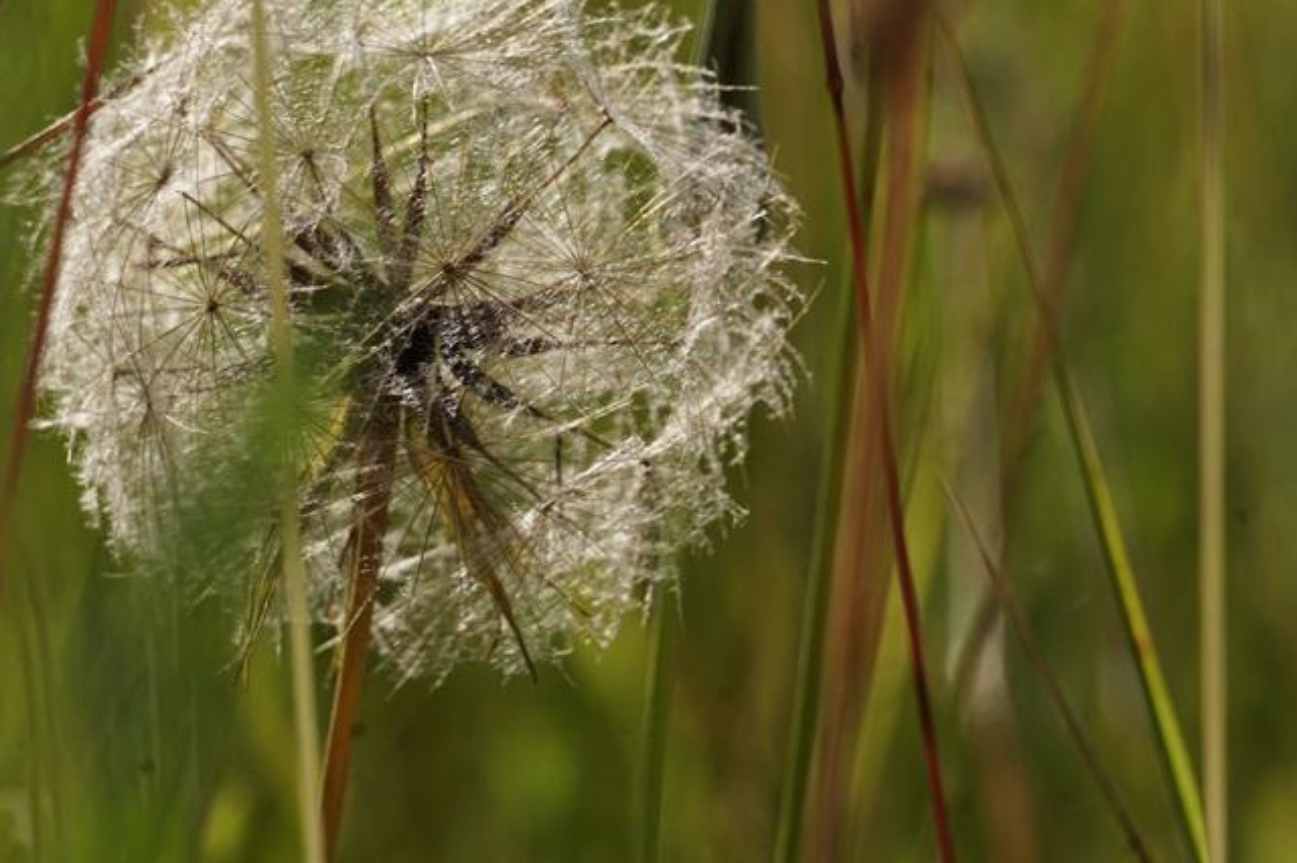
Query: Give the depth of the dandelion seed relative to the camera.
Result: ~0.271 m
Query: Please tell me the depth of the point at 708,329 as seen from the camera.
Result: ~0.288 m
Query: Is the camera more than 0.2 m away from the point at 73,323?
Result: yes
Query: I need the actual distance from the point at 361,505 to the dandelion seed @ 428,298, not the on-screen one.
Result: ~0.020 m
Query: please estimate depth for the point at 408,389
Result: ~0.265 m
